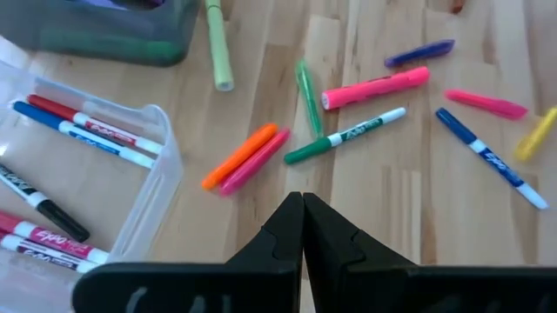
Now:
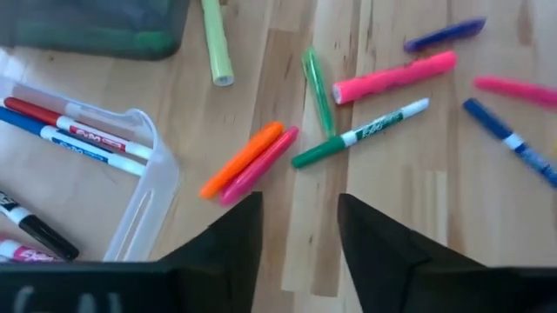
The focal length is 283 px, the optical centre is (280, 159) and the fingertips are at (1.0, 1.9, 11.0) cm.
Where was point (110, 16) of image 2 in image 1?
[124, 27]
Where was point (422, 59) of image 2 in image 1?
[400, 73]
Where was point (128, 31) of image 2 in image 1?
[140, 41]
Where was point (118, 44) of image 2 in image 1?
[131, 52]
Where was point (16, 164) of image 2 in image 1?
[33, 155]
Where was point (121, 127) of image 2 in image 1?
[132, 124]
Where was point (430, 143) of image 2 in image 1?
[406, 146]
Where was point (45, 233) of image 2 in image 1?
[60, 216]
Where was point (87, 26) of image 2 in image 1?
[104, 35]
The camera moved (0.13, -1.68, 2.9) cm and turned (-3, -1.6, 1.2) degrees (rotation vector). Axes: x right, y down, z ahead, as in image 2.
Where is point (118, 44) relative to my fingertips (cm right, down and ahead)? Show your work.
Match in image 1: (131, 52)
Lens distortion: small
With the camera's turn undone = (131, 52) rotated by (3, 1.6, -1.2) degrees = (136, 40)
Shift in x = 136 - 118 = 18 px
Pixels from centre = 136 - 280 = -144 px
Depth = (focal length * move right - pixels from centre * move ahead) / shift = (283 * 0.13 - (-144) * 2.9) / 18 = (36.79 - (-417.6)) / 18 = 454.39 / 18 = 25.2 cm
Right of the camera: about -14.6 cm
Down from the camera: about -10.4 cm
From the fingertips = (right, down, depth) - fingertips = (-14.6, -10.4, 25.2) - (1.0, 1.9, 11.0) = (-15.6, -12.3, 14.2) cm
Between the fingers? no
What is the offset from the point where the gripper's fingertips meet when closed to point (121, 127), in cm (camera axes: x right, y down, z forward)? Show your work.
Match in image 1: (132, 124)
Lens distortion: small
With the camera's turn undone = (132, 124) rotated by (3, 1.6, -1.2) degrees = (140, 112)
Shift in x = 140 - 121 = 19 px
Pixels from centre = 140 - 280 = -140 px
Depth = (focal length * move right - pixels from centre * move ahead) / shift = (283 * 0.13 - (-140) * 2.9) / 19 = (36.79 - (-406)) / 19 = 442.79 / 19 = 23.3 cm
Right of the camera: about -13.3 cm
Down from the camera: about -2.7 cm
From the fingertips = (right, down, depth) - fingertips = (-13.3, -2.7, 23.3) - (1.0, 1.9, 11.0) = (-14.3, -4.6, 12.3) cm
Between the fingers? no
